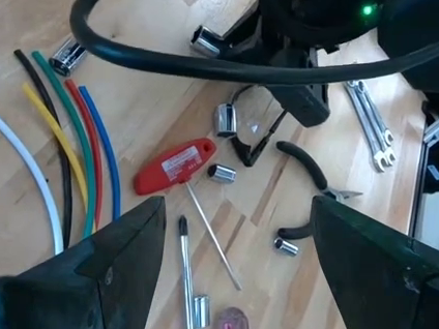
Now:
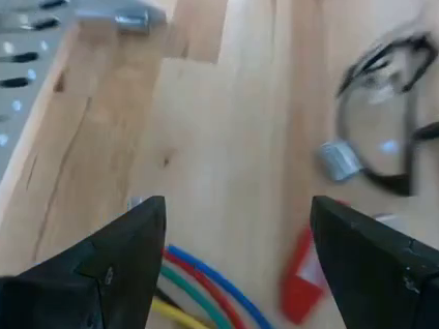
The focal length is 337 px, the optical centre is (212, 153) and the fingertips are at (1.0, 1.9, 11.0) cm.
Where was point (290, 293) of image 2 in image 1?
[146, 174]
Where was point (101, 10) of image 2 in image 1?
out of view
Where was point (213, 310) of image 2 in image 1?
[86, 146]
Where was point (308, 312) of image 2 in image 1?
[152, 193]
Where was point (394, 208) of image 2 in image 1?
[237, 168]
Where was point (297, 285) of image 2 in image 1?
[155, 171]
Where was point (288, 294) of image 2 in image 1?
[144, 174]
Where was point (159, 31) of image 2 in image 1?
out of view
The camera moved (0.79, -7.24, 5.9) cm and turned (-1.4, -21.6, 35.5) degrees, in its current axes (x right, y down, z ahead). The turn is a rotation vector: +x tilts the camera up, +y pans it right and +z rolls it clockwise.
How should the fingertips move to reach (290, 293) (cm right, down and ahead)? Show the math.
Same point in image 1: (146, 174)
Lens distortion: small
Without the rotation = (146, 174) rotated by (1.4, 21.6, -35.5) degrees = (289, 162)
Parallax in y = 162 - 293 = -131 px
Pixels from centre = 162 - 153 = 9 px
Depth = (focal length * move down - pixels from centre * move ahead) / parallax = (337 * (-7.24) - 9 * 5.9) / (-131) = (-2439.88 - 53.1) / (-131) = -2492.98 / (-131) = 19.0 cm
Right of the camera = (x - centre x) * depth / focal length = (290 - 212) * 19.0 / 337 = 4.4 cm
Down from the camera = (y - centre y) * depth / focal length = (293 - 153) * 19.0 / 337 = 7.9 cm
Offset = (right, down, depth) - fingertips = (4.4, 7.9, 19.0) - (1.0, 1.9, 11.0) = (3.4, 6.0, 8.0) cm
Would the fingertips close on that exact spot? no
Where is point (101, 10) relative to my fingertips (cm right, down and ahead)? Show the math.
Same point in image 1: out of view, so can't triangulate
Depth by eye ~ 27.6 cm
Right of the camera = (x - centre x) * depth / focal length = (101 - 212) * 27.6 / 337 = -9.1 cm
Down from the camera = (y - centre y) * depth / focal length = (10 - 153) * 27.6 / 337 = -11.7 cm
Offset = (right, down, depth) - fingertips = (-9.1, -11.7, 27.6) - (1.0, 1.9, 11.0) = (-10.1, -13.6, 16.6) cm
Would the fingertips close on that exact spot? no
